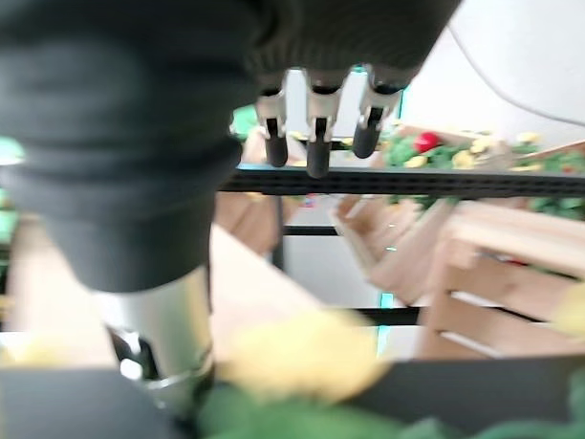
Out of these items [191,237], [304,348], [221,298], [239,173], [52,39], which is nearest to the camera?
[52,39]

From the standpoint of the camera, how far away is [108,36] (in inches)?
1.59

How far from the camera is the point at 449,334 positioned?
1.701 feet

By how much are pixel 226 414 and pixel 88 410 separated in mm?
39

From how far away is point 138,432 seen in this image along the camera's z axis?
72 millimetres

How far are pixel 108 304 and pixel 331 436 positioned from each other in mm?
55

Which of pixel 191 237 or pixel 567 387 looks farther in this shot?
pixel 567 387

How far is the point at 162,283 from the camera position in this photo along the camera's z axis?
0.195 ft

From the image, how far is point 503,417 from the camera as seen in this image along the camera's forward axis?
81 mm

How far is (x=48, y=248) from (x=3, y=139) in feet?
0.947

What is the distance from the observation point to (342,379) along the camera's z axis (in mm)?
80

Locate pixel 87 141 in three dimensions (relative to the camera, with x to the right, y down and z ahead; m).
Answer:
(-0.031, -0.012, 0.045)

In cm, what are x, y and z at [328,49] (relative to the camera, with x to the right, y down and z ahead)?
(0.8, -3.9, 7.3)

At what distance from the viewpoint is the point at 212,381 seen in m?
0.078

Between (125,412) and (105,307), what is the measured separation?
38 millimetres

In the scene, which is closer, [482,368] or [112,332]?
[112,332]

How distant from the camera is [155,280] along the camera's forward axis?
2.31 inches

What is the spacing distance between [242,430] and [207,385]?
1.5 cm

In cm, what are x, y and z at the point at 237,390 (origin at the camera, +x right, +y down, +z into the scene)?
(-1.4, 4.5, 7.7)

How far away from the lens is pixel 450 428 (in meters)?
0.076

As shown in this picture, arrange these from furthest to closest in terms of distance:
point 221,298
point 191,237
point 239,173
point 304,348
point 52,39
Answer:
point 239,173, point 221,298, point 304,348, point 191,237, point 52,39

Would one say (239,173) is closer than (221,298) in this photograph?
No
